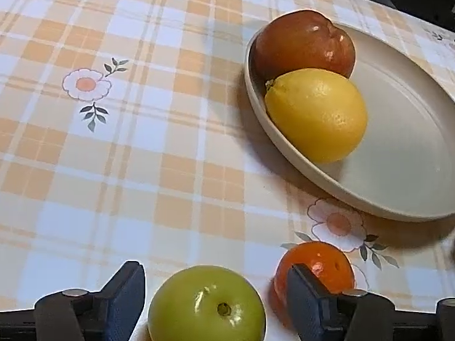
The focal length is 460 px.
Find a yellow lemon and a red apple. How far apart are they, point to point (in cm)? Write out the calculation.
Yellow lemon: at (319, 115), depth ~ 25.1 cm
Red apple: at (303, 44), depth ~ 28.2 cm
Offset in the image plane ~ 4.9 cm
Depth offset = 28.2 - 25.1 = 3.1 cm
Total distance = sqrt(offset in the image plane**2 + depth offset**2) = sqrt(4.9**2 + 3.1**2) = 5.8 cm
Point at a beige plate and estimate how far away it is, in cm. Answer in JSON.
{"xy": [426, 141], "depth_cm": 34.0}
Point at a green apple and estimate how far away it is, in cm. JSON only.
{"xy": [206, 320], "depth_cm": 15.5}
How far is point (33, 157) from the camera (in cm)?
23.6
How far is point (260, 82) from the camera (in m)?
0.30
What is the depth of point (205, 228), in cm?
24.0
